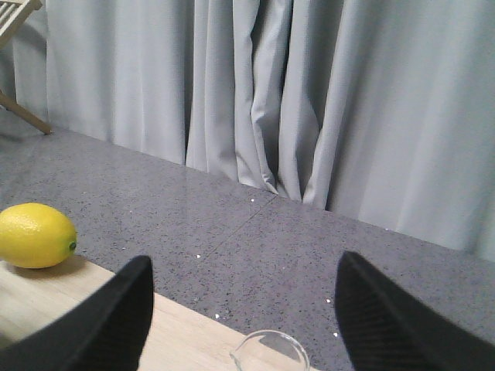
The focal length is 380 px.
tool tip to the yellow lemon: 31.8 cm.
